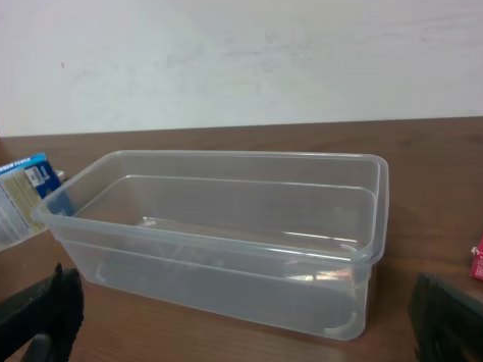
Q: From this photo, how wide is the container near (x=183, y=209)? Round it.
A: Something like 15 cm.
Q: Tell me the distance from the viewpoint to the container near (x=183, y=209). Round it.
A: Around 40 cm.
